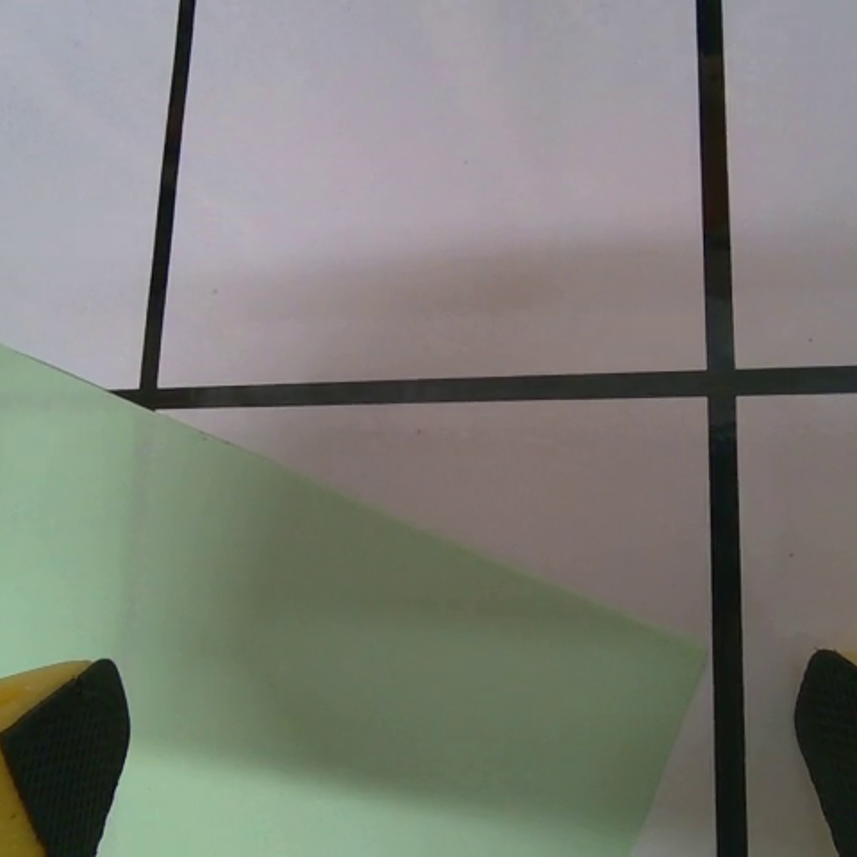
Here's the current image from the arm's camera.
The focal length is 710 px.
Does reaching the thin pale mint-green paper sheet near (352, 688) mean moving the hand left or right? Use a full sentence.
Relative to my fingers, the thin pale mint-green paper sheet is on my left.
What depth does the camera see the thin pale mint-green paper sheet at? Use a full sentence.
The depth at the thin pale mint-green paper sheet is 0.112m.
